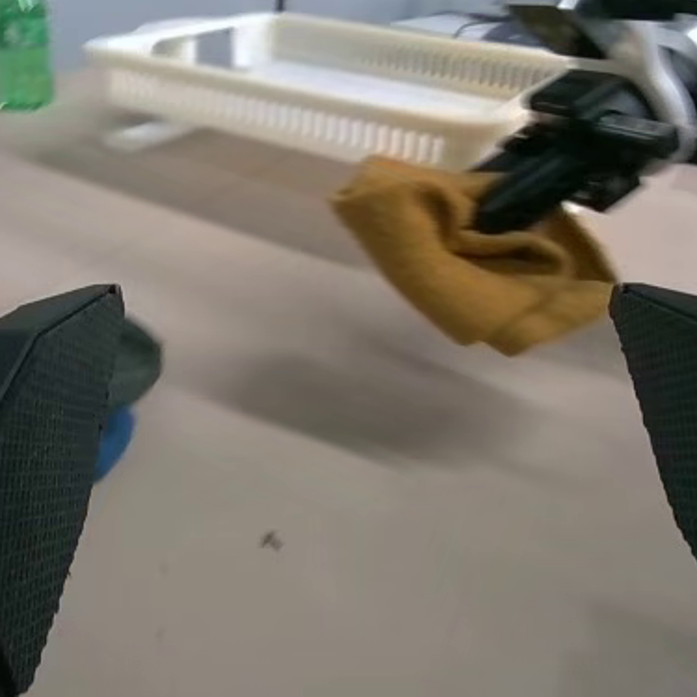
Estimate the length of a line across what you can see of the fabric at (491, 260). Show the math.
Real span ≈ 10.9 cm
Endpoints: (375, 159), (570, 330)
Span in the image = sqrt((570 - 375)^2 + (330 - 159)^2) = 259 px
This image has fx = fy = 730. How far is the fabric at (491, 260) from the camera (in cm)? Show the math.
Depth = focal length * real span / span in the image = 730 * 10.9 / 259 = 30.7 cm
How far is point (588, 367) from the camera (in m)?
0.37
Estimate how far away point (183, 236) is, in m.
0.50
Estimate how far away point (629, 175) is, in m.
0.32
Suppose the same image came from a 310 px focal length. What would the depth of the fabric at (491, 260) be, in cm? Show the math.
Depth = focal length * real span / span in the image = 310 * 10.9 / 259 = 13.0 cm
